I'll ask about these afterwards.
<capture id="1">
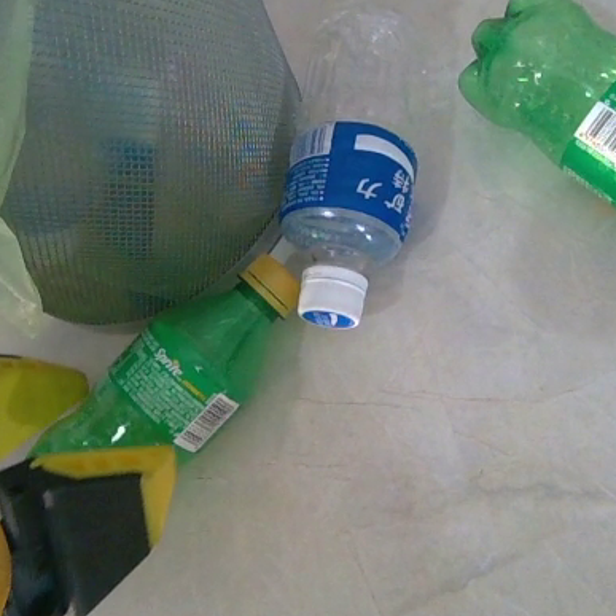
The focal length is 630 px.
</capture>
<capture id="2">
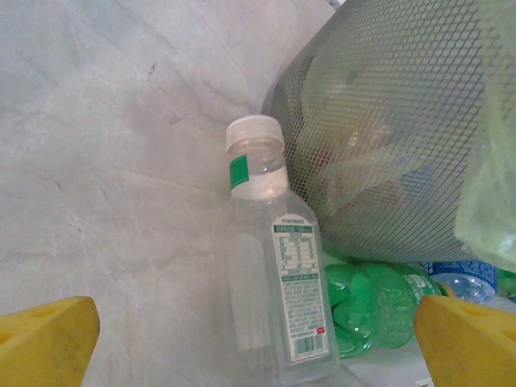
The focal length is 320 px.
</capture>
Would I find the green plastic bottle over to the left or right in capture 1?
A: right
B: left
B
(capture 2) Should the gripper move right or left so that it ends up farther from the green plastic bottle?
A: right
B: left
B
